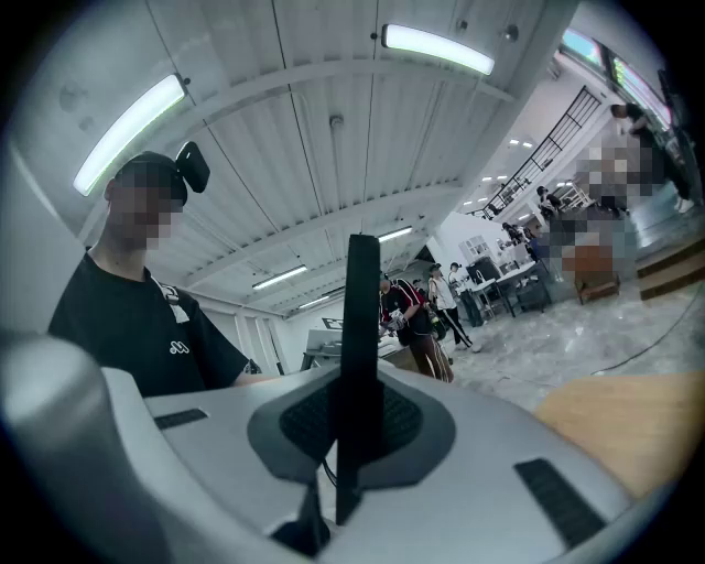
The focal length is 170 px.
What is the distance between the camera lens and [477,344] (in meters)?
2.333

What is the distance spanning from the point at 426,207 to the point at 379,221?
1.142 metres

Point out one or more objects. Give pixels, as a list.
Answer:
- tabletop [633,423]

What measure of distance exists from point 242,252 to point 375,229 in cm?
248.7

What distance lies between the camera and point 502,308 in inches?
114.48

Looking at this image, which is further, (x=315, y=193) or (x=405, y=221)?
(x=405, y=221)

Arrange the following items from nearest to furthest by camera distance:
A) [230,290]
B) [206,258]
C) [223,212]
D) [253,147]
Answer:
[253,147] < [223,212] < [206,258] < [230,290]

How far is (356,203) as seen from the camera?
2431 mm

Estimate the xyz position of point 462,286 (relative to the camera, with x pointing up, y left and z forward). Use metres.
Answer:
(-0.071, -2.356, 3.338)

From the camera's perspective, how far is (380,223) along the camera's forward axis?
10.480 ft

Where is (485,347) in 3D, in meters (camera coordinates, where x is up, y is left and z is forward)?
(-0.975, -1.969, 2.073)

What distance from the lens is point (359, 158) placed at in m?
1.691

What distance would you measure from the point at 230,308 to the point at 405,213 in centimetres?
454.5

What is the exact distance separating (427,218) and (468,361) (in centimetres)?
321.8

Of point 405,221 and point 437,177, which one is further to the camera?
point 405,221

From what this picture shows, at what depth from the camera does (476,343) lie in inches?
94.96

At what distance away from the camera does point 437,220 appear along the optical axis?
12.415 ft

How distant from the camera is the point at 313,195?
1974 millimetres
